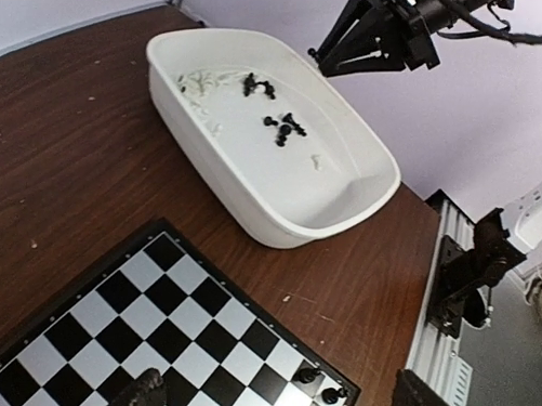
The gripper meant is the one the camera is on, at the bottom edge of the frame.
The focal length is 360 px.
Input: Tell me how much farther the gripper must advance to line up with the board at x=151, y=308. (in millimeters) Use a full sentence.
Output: Looking down the gripper's axis, the fingertips are behind the board by 176 millimeters.
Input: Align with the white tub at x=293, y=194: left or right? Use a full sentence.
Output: Relative to the gripper, the white tub is on the right.
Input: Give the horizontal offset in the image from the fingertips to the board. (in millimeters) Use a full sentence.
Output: The side-to-side move that centers the gripper on the board is 114 millimeters left.
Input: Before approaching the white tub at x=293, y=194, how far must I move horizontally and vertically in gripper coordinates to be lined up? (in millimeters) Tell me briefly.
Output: It's 19 millimeters right and 108 millimeters down.
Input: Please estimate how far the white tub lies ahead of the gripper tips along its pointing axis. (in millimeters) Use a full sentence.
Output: The approach-axis offset between the TCP and the white tub is 394 millimeters.
